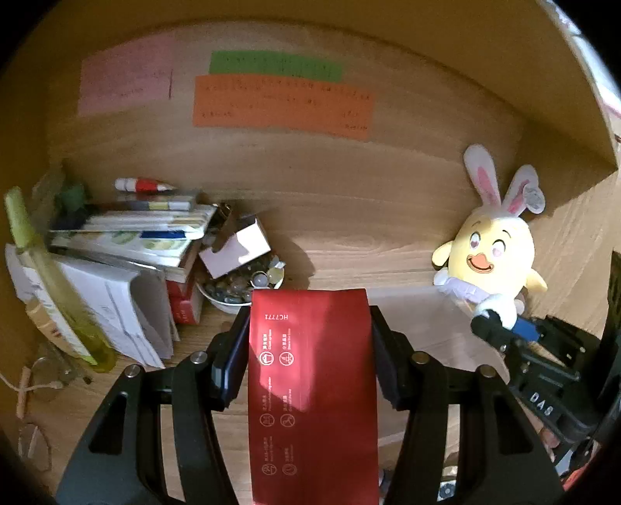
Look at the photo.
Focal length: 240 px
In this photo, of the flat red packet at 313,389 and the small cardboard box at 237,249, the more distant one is the small cardboard box.
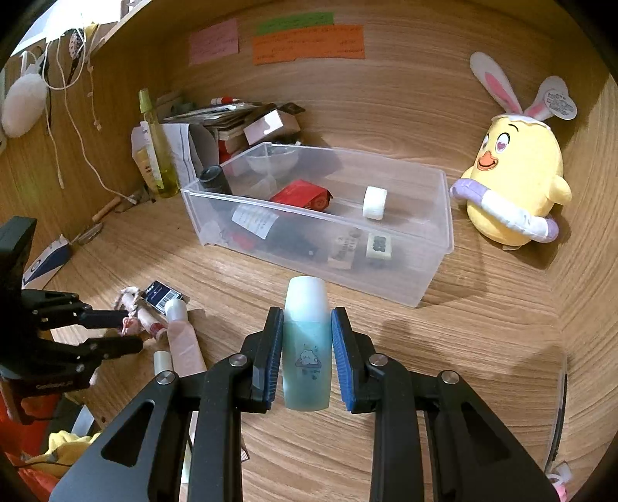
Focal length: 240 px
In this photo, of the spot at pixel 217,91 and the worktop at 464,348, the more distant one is the spot at pixel 217,91.
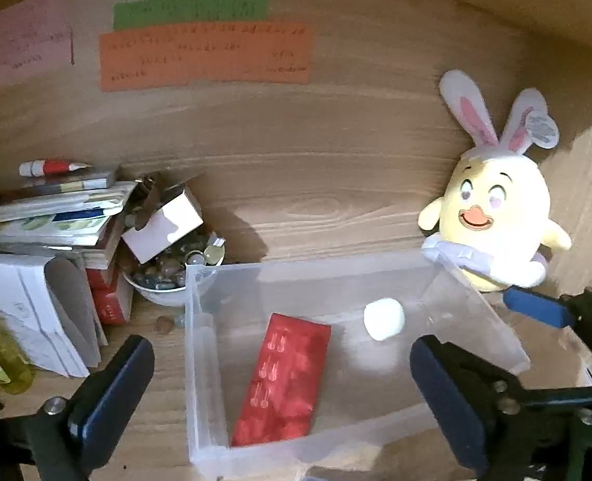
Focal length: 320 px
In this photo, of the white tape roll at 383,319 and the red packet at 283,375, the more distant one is the white tape roll.
